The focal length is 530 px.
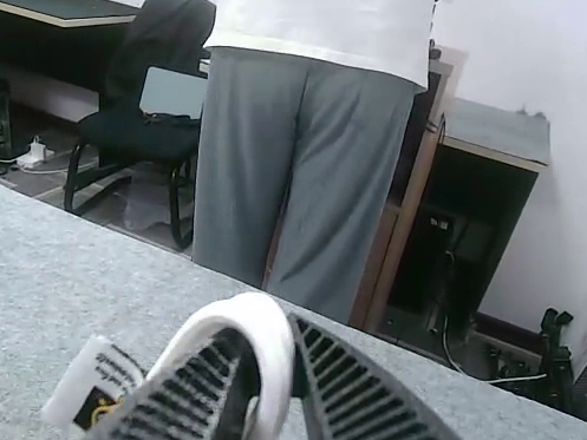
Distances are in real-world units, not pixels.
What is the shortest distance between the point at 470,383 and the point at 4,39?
7.693ft

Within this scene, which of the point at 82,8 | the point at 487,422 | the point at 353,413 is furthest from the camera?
the point at 82,8

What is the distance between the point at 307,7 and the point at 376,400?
75.4 centimetres

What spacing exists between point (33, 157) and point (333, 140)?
1795mm

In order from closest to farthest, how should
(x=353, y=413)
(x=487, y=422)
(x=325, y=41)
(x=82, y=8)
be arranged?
1. (x=353, y=413)
2. (x=487, y=422)
3. (x=325, y=41)
4. (x=82, y=8)

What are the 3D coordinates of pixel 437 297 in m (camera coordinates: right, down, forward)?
(0.451, 0.244, 1.665)

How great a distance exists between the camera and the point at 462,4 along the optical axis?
1517 millimetres

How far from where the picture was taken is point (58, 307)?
56.6 centimetres

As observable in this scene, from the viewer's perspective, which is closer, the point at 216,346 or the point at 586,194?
the point at 216,346

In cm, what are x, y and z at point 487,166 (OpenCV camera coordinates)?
(51.8, -14.2, 142.6)

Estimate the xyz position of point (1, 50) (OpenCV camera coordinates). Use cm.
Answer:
(-120.6, -70.3, 225.8)

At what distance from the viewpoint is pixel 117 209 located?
2015mm

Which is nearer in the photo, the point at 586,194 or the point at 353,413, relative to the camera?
the point at 353,413

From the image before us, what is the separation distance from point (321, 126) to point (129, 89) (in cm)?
127.7

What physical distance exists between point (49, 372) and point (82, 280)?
5.48 inches

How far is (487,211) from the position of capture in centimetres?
150.8

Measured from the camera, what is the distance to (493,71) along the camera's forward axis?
1536 millimetres

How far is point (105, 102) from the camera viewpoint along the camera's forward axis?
195.7cm

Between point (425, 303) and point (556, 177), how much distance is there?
540 mm

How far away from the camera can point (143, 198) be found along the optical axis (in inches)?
82.32

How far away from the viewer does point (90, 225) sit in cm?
70.4

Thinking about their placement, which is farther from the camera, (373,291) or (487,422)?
(373,291)

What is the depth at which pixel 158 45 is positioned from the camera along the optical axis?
1830 millimetres
